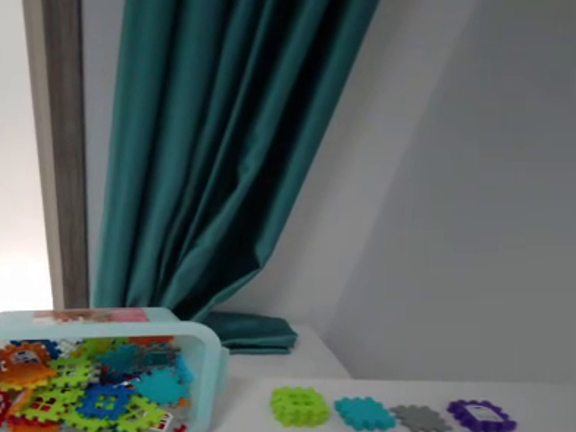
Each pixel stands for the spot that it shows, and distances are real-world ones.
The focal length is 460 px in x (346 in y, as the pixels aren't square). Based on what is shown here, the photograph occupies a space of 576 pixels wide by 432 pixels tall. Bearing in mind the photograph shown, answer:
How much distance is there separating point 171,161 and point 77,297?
52.4cm

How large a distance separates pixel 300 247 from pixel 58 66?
0.724m

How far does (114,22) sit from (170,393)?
86.5cm

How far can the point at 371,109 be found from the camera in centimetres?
117.7

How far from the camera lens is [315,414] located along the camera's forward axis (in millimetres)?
471

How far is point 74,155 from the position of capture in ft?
3.101

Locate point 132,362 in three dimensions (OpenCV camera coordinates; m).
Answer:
(-0.152, 0.196, 0.440)

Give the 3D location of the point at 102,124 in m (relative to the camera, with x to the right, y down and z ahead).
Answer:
(-0.364, -0.246, 0.972)

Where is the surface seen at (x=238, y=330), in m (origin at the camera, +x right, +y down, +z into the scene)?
(-0.099, 0.357, 1.109)

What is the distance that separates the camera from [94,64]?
0.932 metres

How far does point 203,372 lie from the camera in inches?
15.71

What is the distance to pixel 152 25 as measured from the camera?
0.788m

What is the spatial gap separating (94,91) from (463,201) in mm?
833

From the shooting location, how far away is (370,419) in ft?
1.654

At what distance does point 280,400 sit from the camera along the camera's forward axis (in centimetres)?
48.8

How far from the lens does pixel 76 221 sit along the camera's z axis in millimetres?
1001
